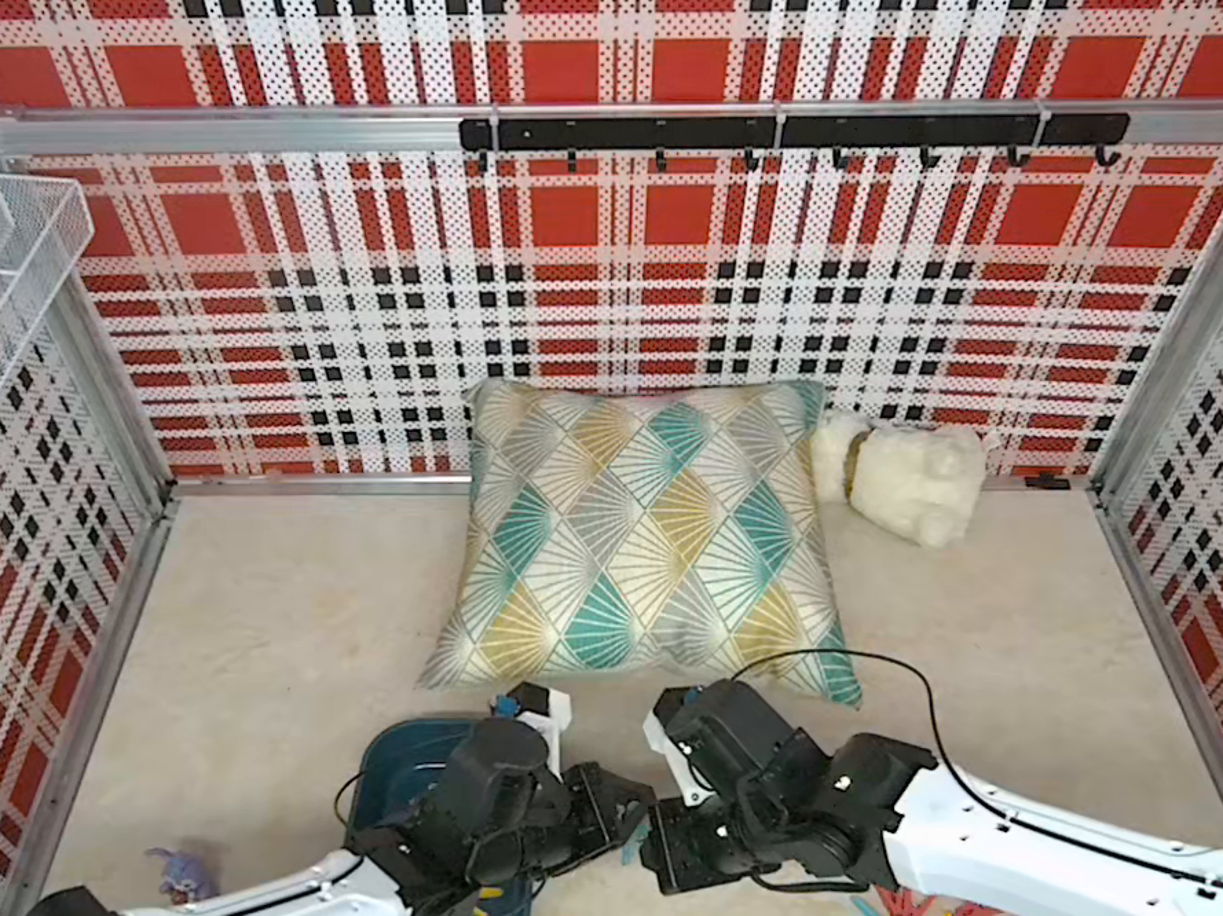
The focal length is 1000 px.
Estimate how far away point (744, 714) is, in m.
0.640
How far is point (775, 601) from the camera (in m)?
0.941
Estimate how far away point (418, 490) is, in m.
1.308
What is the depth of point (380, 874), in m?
0.623
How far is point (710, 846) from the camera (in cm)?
70.4
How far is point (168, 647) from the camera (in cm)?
108.5
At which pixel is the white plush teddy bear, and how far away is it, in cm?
(901, 487), 112.5 cm
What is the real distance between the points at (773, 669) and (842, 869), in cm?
37.8
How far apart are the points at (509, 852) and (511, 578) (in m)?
0.320
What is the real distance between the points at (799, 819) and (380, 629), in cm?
61.6
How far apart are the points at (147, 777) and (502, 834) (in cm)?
49.2
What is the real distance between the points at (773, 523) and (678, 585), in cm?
12.7
